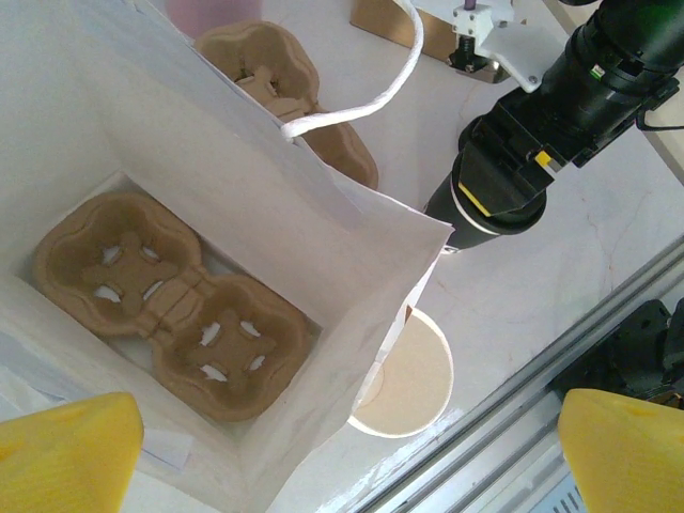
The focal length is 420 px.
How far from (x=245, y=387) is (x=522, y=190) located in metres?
0.264

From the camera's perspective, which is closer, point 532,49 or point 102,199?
point 532,49

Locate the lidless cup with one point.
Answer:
[412, 374]

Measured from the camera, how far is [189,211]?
0.323 meters

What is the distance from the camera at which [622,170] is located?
57.9 cm

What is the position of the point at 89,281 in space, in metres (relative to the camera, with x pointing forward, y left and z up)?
(0.352, 0.214, -0.022)

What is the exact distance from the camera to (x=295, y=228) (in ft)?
0.763

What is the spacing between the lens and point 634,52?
0.217 metres

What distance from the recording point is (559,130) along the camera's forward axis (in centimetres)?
26.6

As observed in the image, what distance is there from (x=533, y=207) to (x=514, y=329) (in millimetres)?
160

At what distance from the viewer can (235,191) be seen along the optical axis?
0.244 metres

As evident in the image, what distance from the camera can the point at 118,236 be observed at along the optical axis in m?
0.365

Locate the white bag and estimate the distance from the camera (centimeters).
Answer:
(267,214), 24.2 centimeters

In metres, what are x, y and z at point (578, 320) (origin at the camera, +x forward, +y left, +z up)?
(0.483, -0.273, -0.074)

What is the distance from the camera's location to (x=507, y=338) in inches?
17.74

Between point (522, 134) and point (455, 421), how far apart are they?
0.277 meters

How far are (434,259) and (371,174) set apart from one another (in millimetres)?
250

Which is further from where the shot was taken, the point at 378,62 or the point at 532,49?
the point at 378,62

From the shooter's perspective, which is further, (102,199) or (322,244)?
(102,199)
